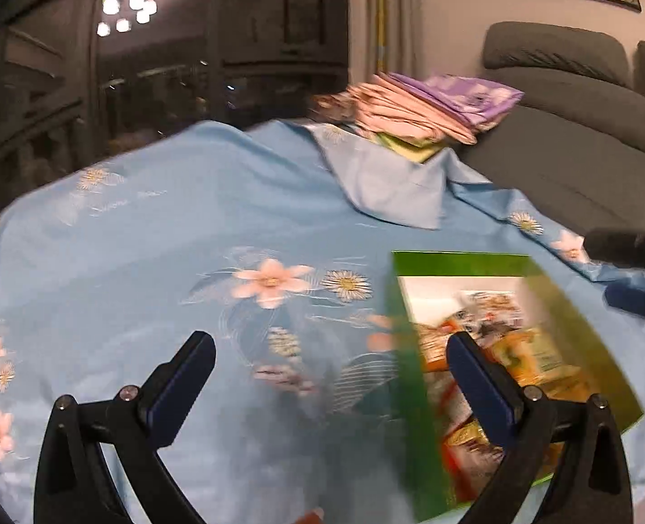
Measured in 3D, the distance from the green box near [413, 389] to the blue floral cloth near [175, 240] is 46.5 cm.
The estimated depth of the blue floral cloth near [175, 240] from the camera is 46.9 cm.
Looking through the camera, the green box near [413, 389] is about 18.1 cm away.
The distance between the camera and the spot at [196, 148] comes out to 50.0 cm.
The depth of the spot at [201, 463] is 16.5 cm.
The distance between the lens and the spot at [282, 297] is 34.5 cm.
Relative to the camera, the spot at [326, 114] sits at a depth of 55.9 cm.
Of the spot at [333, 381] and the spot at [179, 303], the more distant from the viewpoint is the spot at [179, 303].
